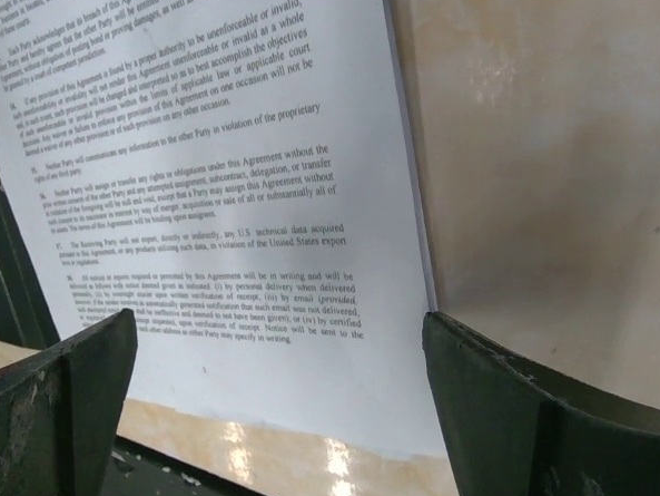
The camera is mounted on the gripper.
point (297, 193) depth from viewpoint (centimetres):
16
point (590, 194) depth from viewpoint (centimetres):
13
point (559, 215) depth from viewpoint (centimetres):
13
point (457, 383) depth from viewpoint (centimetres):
12
